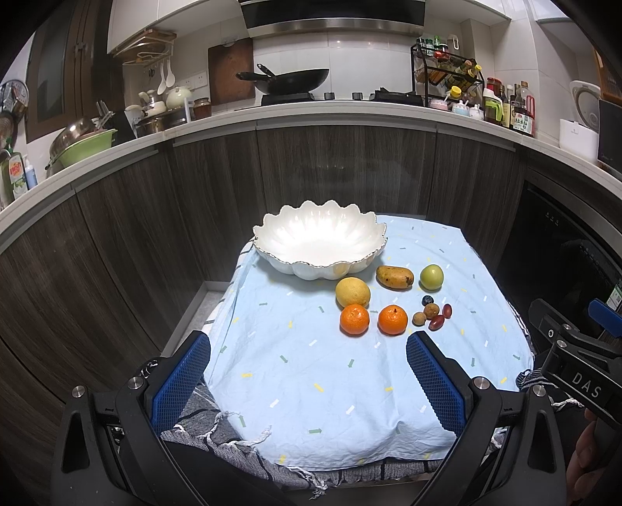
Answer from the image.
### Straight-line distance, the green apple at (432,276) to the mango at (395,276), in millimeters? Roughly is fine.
72 millimeters

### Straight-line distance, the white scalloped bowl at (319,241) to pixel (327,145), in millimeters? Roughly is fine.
343 millimeters

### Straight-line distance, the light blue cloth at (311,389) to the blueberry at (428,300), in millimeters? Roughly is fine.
251 millimeters

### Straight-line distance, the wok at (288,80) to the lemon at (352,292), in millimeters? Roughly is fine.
834 millimeters

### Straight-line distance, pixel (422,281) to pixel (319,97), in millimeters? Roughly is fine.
1104 millimeters

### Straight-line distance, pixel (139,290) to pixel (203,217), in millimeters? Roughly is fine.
389 millimeters

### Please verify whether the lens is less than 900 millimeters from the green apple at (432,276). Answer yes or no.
Yes

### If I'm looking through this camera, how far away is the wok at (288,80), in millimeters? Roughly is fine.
711 millimeters

